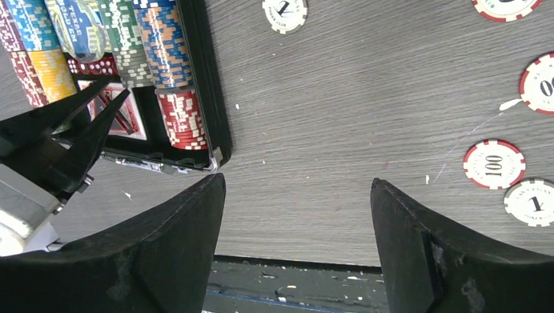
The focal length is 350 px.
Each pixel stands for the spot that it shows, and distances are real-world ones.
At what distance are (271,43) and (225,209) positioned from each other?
21.5 cm

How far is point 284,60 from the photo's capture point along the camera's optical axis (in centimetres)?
29.1

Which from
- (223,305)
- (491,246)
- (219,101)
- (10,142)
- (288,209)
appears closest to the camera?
(491,246)

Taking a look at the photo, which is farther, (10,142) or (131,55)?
(131,55)

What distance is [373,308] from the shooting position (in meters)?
0.375

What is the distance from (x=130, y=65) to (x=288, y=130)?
0.514ft

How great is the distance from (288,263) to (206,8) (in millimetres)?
290

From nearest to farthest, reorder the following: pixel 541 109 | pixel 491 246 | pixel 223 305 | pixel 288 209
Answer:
1. pixel 491 246
2. pixel 541 109
3. pixel 288 209
4. pixel 223 305

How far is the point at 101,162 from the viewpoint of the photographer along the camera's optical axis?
0.519m

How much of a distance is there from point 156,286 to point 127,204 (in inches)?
19.53

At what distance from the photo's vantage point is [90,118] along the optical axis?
43.9 cm

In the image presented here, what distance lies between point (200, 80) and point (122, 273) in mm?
260

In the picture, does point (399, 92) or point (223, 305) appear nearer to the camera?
point (399, 92)

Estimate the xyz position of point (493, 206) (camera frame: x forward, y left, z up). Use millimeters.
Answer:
(257, -168, -39)

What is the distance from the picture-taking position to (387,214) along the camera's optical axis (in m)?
0.115

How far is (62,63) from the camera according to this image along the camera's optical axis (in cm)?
40.3

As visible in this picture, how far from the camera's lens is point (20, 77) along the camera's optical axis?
16.71 inches

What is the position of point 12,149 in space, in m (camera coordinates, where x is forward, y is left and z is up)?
(0.251, 0.183, 0.005)

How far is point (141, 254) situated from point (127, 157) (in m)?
0.371

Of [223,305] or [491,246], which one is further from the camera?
[223,305]

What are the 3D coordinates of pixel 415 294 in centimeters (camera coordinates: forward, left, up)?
(8.8, -3.6, -3.6)

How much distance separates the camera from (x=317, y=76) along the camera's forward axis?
283 mm

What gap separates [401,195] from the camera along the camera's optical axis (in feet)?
0.372
